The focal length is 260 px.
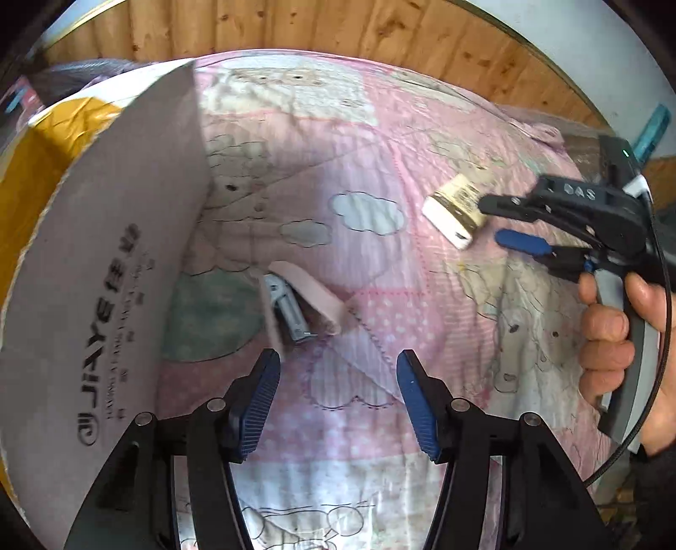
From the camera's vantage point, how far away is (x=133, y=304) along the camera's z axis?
10.0 cm

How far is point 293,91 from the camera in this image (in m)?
0.29

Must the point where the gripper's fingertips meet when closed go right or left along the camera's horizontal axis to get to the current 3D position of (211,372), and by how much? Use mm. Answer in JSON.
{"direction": "left", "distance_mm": 80}

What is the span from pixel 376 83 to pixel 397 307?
0.40m

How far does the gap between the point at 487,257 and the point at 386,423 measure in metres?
0.18

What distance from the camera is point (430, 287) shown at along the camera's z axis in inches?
7.88

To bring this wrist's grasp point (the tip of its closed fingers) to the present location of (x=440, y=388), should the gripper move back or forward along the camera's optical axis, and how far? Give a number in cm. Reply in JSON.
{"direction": "back", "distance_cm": 4.4}

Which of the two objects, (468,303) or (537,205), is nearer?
(537,205)

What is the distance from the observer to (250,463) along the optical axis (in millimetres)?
127

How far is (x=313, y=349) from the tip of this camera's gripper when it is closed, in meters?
0.04

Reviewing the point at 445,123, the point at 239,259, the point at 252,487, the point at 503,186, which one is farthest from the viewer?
the point at 445,123

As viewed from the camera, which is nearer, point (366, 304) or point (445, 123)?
point (366, 304)

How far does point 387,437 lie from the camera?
150 millimetres

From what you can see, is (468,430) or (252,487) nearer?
(468,430)

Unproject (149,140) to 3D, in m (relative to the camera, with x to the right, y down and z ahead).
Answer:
(-0.092, -0.071, 0.086)

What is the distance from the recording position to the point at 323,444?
0.14 metres

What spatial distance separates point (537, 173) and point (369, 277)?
450mm

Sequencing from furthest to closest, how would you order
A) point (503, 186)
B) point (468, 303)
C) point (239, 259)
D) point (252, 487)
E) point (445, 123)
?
point (445, 123)
point (503, 186)
point (468, 303)
point (239, 259)
point (252, 487)

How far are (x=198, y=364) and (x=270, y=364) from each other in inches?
2.89

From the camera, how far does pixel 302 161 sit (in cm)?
22.8

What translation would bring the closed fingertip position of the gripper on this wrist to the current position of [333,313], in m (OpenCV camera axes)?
(-0.002, -0.018, 0.032)

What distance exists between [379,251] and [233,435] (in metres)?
0.17

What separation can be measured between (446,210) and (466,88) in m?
0.46

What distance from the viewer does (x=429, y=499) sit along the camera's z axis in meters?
0.13

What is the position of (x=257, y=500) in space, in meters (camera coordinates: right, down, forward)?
(-0.051, 0.134, 0.116)

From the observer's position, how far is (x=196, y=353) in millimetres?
147

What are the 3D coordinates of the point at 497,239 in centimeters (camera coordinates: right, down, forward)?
(15.4, -4.6, 21.5)
